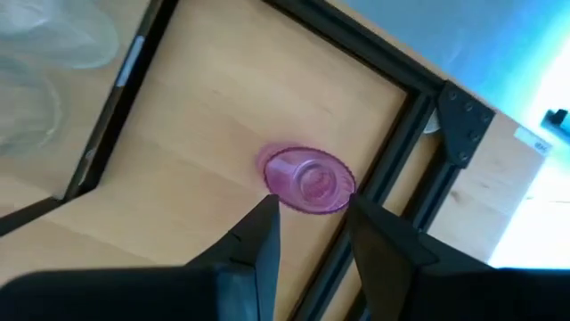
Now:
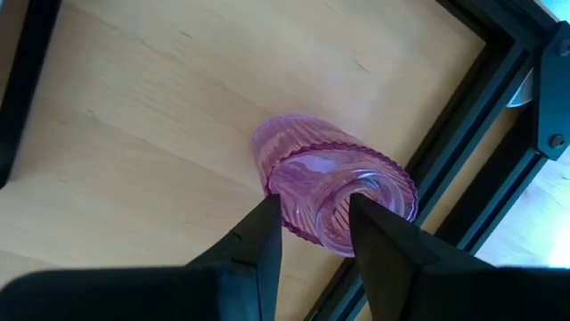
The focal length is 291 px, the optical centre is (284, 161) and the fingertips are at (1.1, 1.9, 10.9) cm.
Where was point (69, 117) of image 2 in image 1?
[141, 143]
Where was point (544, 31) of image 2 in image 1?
[438, 86]
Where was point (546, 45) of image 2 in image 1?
[439, 93]
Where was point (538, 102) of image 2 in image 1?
[443, 129]
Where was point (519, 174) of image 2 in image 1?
[443, 180]
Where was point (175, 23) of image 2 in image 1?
[209, 86]
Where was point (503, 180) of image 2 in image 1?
[432, 185]
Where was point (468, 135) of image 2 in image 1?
[400, 151]
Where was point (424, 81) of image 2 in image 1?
[370, 118]
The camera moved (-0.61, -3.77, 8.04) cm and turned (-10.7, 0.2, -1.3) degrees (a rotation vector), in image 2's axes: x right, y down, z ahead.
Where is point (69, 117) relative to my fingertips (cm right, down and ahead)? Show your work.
Same point in image 1: (141, 143)
Lens distortion: small
With the camera's turn undone = (141, 143) rotated by (10.7, -0.2, 1.3) degrees = (136, 84)
Disparity in x = 136 - 69 = 67 px
Pixels from centre = 136 - 284 = -148 px
Depth = (focal length × move right - pixels from centre × move ahead) / disparity = (291 × (-0.61) - (-148) × 8.04) / 67 = (-177.51 - (-1189.92)) / 67 = 1012.41 / 67 = 15.1 cm
Right of the camera = (x - centre x) × depth / focal length = (69 - 284) × 15.1 / 291 = -11.2 cm
Down from the camera = (y - centre y) × depth / focal length = (117 - 161) × 15.1 / 291 = -2.3 cm
From the fingertips = (right, down, depth) - fingertips = (-11.2, -2.3, 15.1) - (1.1, 1.9, 10.9) = (-12.3, -4.2, 4.2) cm
Would the fingertips close on that exact spot? no
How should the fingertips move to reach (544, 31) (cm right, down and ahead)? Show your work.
Same point in image 1: (438, 86)
Lens distortion: small
With the camera's turn undone = (438, 86) rotated by (10.7, -0.2, 1.3) degrees = (450, 28)
Disparity in x = 450 - 544 = -94 px
Pixels from centre = 450 - 284 = 166 px
Depth = (focal length × move right - pixels from centre × move ahead) / disparity = (291 × (-0.61) - 166 × 8.04) / (-94) = (-177.51 - 1334.64) / (-94) = -1512.15 / (-94) = 16.1 cm
Right of the camera ≈ 14.6 cm
Down from the camera ≈ -7.2 cm
From the fingertips = (right, down, depth) - fingertips = (14.6, -7.2, 16.1) - (1.1, 1.9, 10.9) = (13.5, -9.1, 5.2) cm
Would the fingertips close on that exact spot? no
